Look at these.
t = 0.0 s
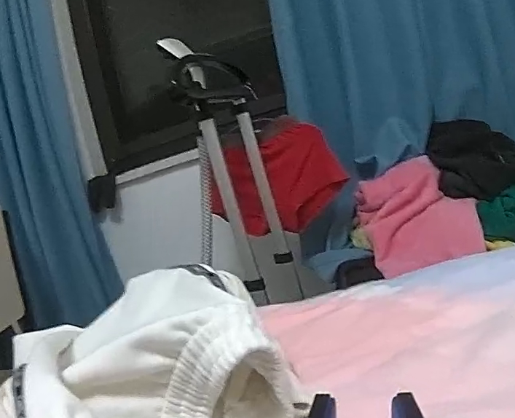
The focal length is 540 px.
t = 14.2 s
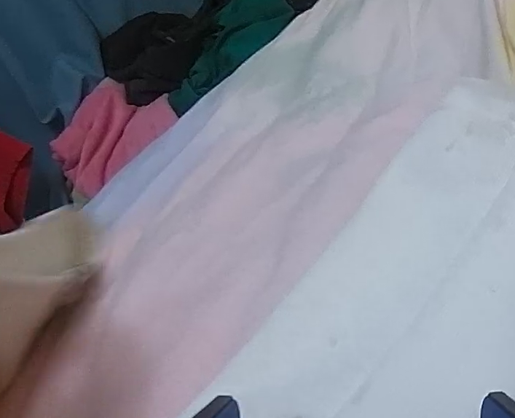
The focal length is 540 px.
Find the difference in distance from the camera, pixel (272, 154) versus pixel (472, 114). 11cm
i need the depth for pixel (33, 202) 135cm
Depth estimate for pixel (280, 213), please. 28cm
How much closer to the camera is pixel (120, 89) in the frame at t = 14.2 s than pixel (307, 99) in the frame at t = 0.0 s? 35cm
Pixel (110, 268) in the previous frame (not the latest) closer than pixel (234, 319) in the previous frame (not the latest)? no
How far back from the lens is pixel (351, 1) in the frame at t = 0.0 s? 158cm
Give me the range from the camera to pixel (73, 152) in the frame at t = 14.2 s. 125cm
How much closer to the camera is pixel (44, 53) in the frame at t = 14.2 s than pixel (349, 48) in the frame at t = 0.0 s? 21cm
